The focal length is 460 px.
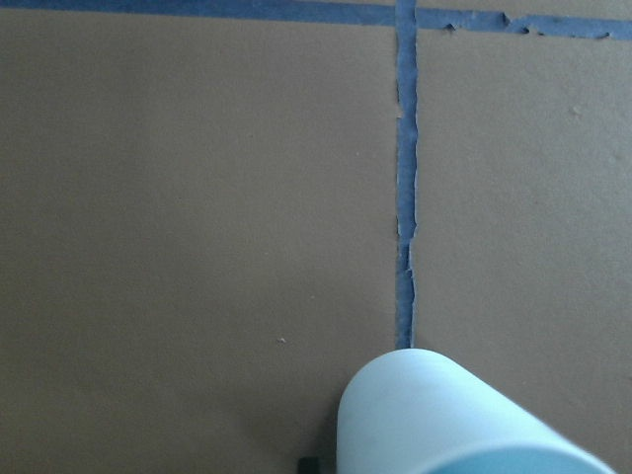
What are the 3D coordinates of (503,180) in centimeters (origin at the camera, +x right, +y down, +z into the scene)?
(8.5, -2.7, 21.0)

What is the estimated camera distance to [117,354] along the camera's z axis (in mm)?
190

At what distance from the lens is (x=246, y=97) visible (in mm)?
202

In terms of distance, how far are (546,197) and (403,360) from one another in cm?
10.3

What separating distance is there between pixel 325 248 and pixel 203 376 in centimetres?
7.4

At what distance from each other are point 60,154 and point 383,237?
142mm

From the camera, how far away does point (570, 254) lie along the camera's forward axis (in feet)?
0.690

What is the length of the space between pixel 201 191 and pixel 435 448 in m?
0.135

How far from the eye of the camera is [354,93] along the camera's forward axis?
206mm

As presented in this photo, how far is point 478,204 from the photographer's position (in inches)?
8.18

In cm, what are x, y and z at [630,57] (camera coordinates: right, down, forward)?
(15.1, -8.8, 22.0)

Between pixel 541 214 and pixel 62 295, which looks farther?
pixel 541 214

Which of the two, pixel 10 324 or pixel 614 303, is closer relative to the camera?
pixel 10 324

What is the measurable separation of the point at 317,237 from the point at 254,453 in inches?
3.72

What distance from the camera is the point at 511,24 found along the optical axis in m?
0.215

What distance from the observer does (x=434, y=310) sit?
0.203 metres

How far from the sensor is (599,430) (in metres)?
0.206

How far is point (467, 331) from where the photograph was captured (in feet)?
0.667

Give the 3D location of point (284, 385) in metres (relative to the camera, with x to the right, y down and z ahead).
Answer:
(-0.013, 0.062, 0.195)

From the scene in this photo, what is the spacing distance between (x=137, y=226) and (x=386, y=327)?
0.377ft
